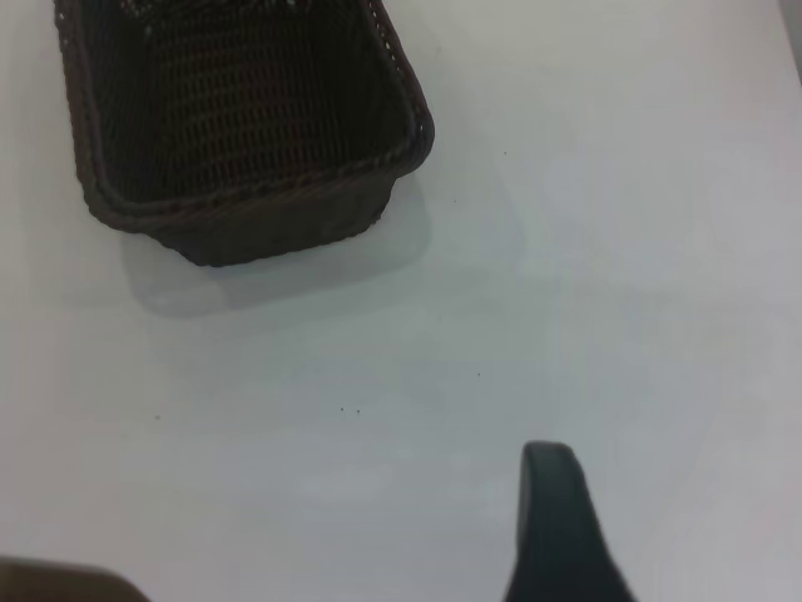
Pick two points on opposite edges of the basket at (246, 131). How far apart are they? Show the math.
Real size ≈ 19.5 cm
Opposite edges: (73, 132), (432, 132)
Size in pixels = 432 - 73 = 359 px
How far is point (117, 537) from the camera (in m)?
0.417
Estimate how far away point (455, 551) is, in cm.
42.1
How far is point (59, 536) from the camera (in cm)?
41.6
